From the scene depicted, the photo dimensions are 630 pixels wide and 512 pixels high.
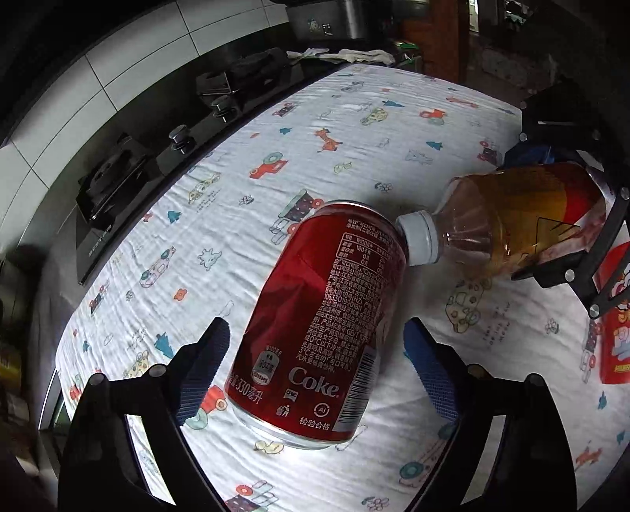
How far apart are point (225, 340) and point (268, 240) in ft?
0.344

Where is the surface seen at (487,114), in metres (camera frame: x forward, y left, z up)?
(0.236, -0.240, 0.197)

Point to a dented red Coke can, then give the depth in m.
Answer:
[319, 319], 0.088 m

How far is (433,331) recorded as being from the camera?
0.133 m

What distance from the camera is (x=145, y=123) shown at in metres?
0.532

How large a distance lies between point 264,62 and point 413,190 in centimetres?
56.3

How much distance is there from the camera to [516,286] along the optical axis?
13.0cm

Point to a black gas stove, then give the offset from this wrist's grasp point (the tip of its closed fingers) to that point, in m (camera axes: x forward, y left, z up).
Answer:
(130, 185), offset (0.235, 0.373, 0.172)

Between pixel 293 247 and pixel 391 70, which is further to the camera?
pixel 391 70

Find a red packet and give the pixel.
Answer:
(618, 315)

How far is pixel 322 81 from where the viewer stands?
1.169ft

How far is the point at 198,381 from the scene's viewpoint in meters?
0.073

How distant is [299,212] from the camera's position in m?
0.203

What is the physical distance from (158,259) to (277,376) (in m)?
0.206

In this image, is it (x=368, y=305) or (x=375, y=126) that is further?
(x=375, y=126)

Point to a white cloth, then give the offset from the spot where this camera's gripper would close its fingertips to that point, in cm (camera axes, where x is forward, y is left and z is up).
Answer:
(354, 130), offset (11.9, -4.3, 17.6)

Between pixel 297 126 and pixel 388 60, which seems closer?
pixel 297 126

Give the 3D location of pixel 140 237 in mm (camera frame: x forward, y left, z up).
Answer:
(243, 219, 21)

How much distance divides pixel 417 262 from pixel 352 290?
0.050 metres

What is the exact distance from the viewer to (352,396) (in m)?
0.079

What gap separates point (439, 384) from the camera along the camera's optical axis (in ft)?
0.232
